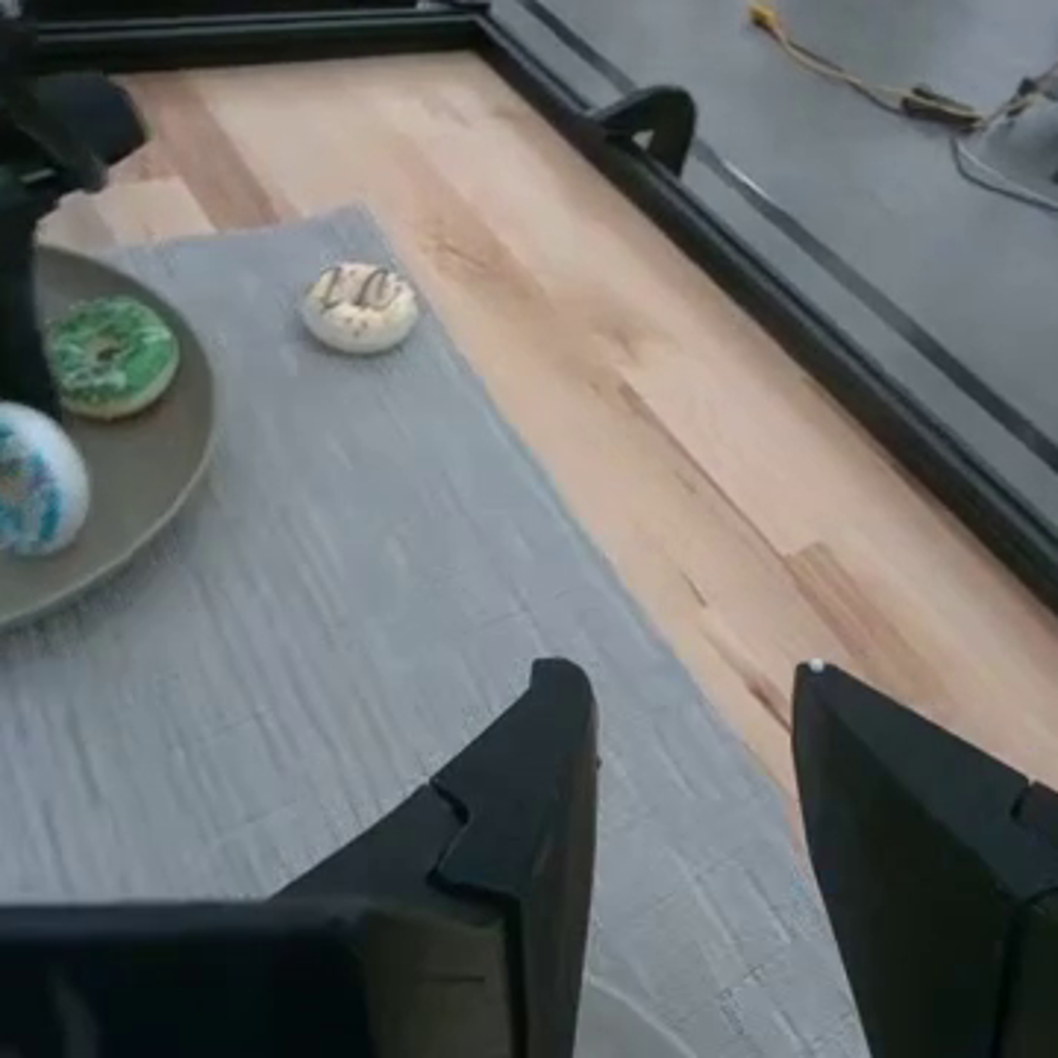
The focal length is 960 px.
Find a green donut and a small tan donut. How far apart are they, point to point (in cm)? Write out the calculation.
Green donut: pixel (116, 342), depth: about 35.4 cm
Small tan donut: pixel (362, 304), depth: about 41.0 cm
Difference in the image plane: about 8.3 cm
Depth difference = 41.0 - 35.4 = 5.6 cm
Distance = sqrt(difference in the image plane^2 + depth difference^2) = sqrt(8.3^2 + 5.6^2) = 10.0 cm
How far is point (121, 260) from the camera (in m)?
0.42
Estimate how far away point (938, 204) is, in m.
2.69
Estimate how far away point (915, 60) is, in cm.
334.3
